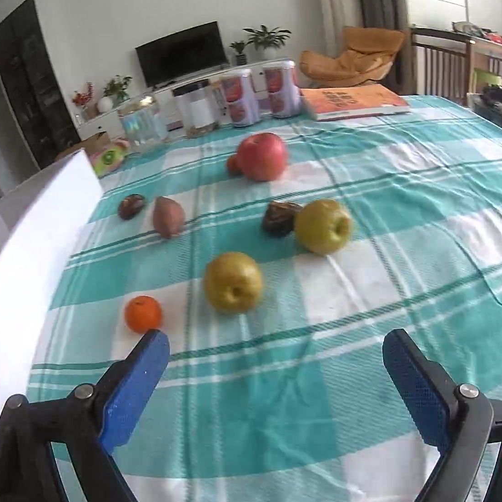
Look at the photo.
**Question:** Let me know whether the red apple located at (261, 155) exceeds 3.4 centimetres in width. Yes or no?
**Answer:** Yes.

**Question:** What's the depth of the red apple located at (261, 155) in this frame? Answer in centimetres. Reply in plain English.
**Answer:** The red apple located at (261, 155) sits about 32.9 centimetres away.

